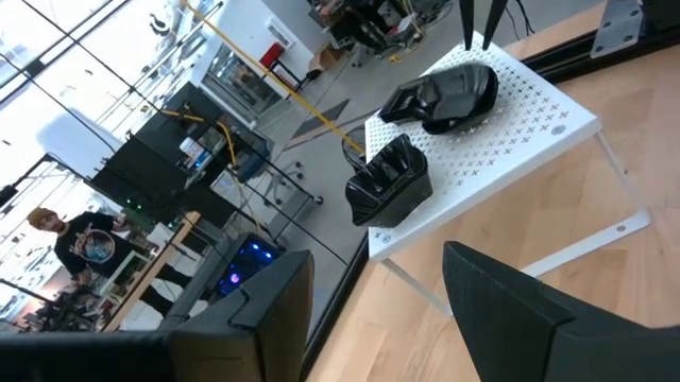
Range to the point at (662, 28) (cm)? Roughly 41.0 cm.
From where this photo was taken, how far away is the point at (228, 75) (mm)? Roughly 4940 mm.
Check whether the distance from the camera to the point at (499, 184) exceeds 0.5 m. No.
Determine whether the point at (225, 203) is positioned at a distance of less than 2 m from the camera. No.
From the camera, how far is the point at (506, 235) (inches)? Roughly 16.2 in.
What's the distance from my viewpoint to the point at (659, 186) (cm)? Roughly 32.0 cm.
